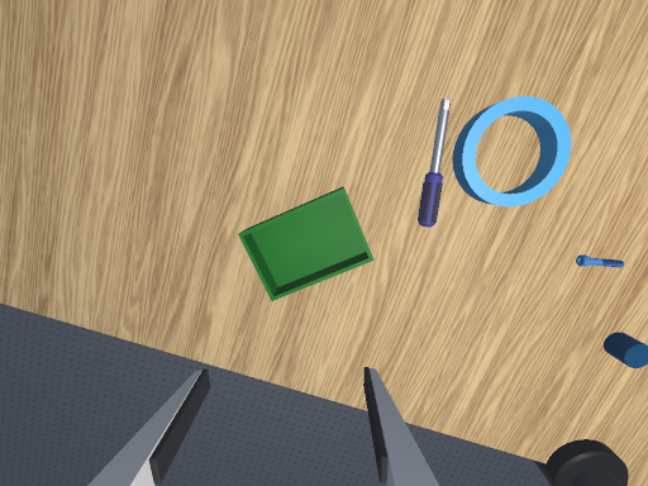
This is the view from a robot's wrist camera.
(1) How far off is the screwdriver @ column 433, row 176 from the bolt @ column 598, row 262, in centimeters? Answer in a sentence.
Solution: The segment joining the bolt @ column 598, row 262 and the screwdriver @ column 433, row 176 has a length of 20.5 cm.
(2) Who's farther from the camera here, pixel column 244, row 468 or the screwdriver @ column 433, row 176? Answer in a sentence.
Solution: As for pixel column 244, row 468 and the screwdriver @ column 433, row 176, the farther away is pixel column 244, row 468.
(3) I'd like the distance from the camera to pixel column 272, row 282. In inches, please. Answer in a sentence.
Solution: From the lens, pixel column 272, row 282 is about 13.0 in away.
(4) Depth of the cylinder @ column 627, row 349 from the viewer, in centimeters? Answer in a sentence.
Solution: The camera sees the cylinder @ column 627, row 349 at a depth of 32.3 cm.
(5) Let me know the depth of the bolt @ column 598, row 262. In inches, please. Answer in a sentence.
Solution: Looking through the camera, the bolt @ column 598, row 262 is about 12.5 in away.
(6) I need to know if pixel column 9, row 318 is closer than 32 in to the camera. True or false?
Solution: False.
